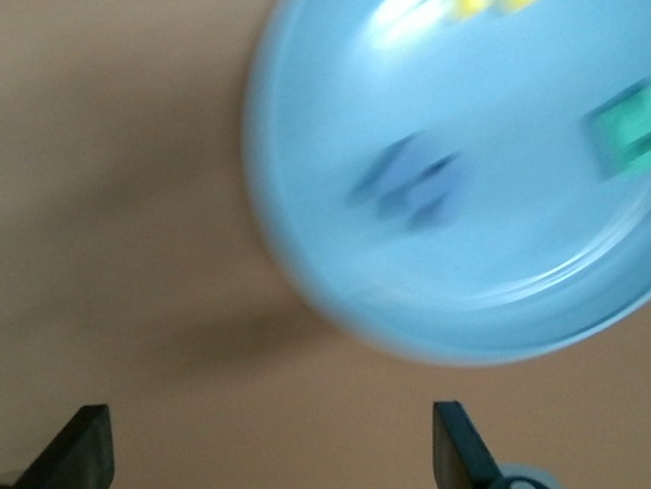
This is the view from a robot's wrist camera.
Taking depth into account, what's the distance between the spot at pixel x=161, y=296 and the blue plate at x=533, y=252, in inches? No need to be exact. ~6 inches
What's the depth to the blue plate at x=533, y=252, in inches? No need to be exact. 10 inches.
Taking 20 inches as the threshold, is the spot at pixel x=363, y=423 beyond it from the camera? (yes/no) No.
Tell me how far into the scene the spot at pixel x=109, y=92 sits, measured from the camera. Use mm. 204 millimetres from the camera.
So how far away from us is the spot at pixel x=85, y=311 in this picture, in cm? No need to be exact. The camera is 24 centimetres from the spot at pixel x=85, y=311.
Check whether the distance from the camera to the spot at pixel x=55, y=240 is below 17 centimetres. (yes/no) No.
